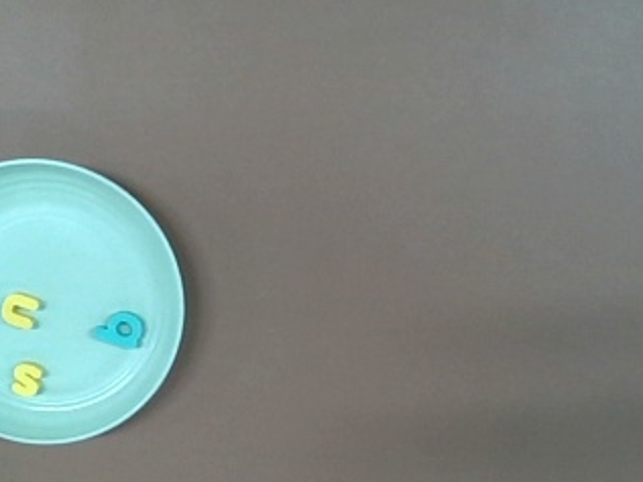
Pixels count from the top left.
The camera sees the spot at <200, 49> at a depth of 53.4 cm.
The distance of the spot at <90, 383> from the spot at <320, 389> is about 16.6 cm.
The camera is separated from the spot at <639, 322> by 58.8 cm.
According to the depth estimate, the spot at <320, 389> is 56.9 cm from the camera.
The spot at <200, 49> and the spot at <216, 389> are 23.8 cm apart.
